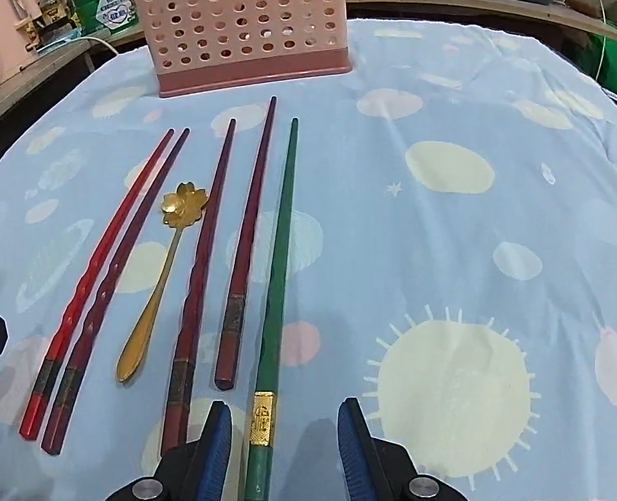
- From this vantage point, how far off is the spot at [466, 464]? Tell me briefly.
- Approximately 0.111 m.
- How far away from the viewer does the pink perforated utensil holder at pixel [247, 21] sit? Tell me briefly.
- The camera is 0.305 m from the pink perforated utensil holder at pixel [247, 21].
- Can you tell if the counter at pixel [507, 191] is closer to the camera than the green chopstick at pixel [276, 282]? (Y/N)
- N
